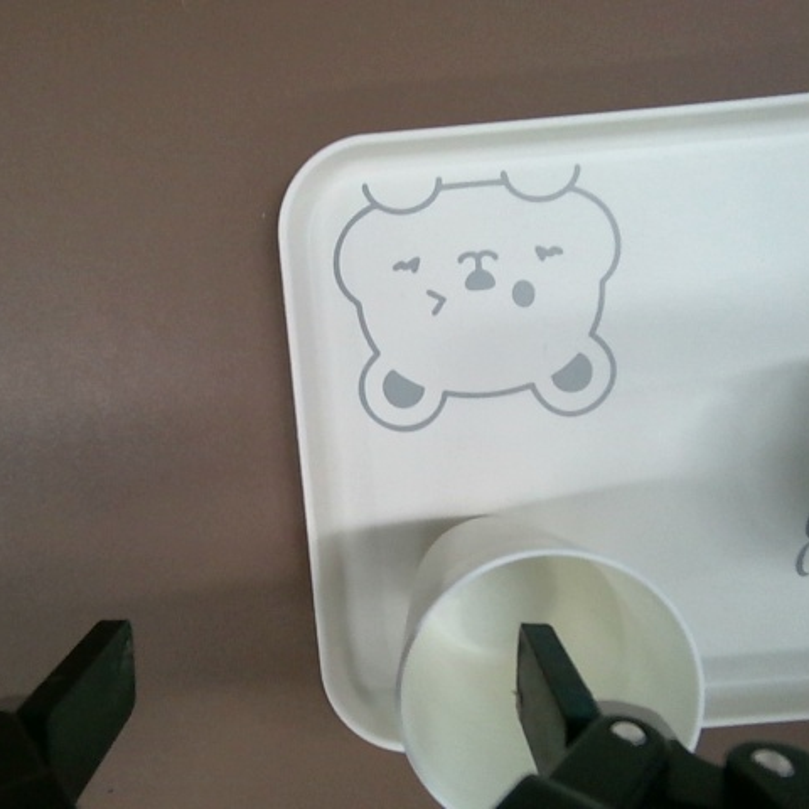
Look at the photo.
[request] To find the cup at pixel column 583, row 585 in a copy of this photo rotated 180 degrees, should you look on the left or right?
[reply] left
[request] Imagine arms parked at each side of the frame. Which arm, right or left, would need to stretch less to reach the tray at pixel column 609, row 329?
[reply] right
[request] If someone accidentally deleted half the image and the cup at pixel column 583, row 585 vanished, which half went, right or left?
[reply] right
